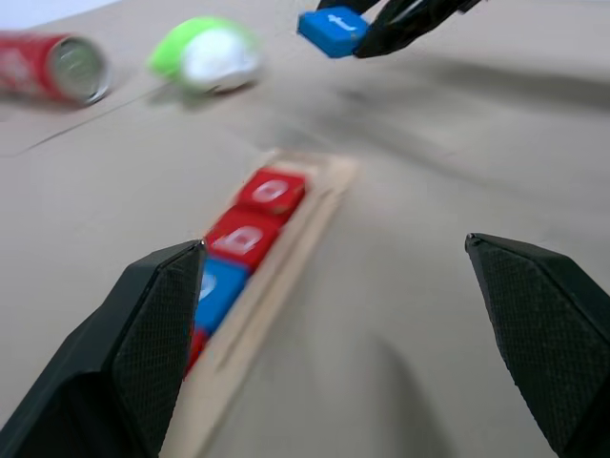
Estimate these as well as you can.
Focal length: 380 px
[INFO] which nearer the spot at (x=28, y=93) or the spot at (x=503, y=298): the spot at (x=503, y=298)
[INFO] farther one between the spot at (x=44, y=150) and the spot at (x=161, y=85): the spot at (x=161, y=85)
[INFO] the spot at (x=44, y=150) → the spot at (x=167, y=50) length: 11.6 cm
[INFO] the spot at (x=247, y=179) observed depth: 22.4 cm
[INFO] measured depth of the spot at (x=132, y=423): 6.0 cm
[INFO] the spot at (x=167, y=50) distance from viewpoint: 27.8 cm
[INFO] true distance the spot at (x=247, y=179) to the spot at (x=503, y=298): 16.6 cm
